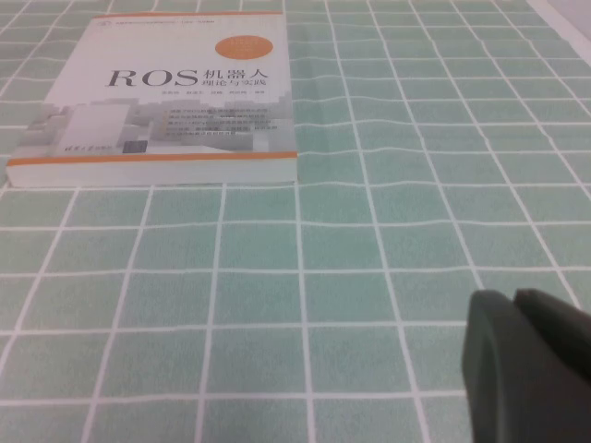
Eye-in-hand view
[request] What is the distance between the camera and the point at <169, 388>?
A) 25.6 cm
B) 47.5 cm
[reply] A)
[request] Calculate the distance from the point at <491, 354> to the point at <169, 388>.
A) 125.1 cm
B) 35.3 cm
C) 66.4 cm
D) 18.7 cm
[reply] D)
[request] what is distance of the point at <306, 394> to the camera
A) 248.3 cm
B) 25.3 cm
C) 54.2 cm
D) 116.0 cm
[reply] B)
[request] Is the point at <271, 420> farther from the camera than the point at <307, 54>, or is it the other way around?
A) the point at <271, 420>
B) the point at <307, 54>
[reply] B)
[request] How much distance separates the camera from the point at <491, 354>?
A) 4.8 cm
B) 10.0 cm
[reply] B)
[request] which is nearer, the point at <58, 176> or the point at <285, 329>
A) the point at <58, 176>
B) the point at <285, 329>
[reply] B)
